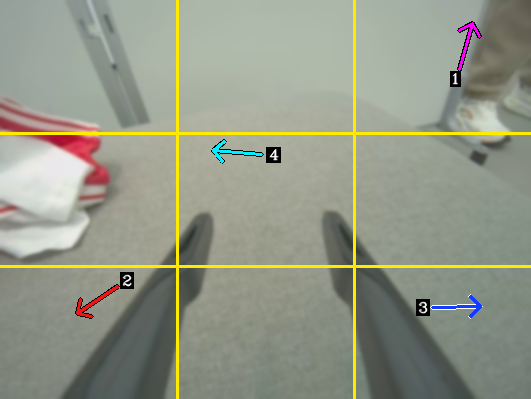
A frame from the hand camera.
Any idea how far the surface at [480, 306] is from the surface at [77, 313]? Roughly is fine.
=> 11 in.
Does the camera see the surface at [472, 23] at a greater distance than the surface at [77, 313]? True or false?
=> True.
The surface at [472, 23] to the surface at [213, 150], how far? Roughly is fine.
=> 37 in.
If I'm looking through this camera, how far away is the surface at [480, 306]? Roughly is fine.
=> 7 in.
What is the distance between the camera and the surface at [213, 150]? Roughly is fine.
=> 13 in.
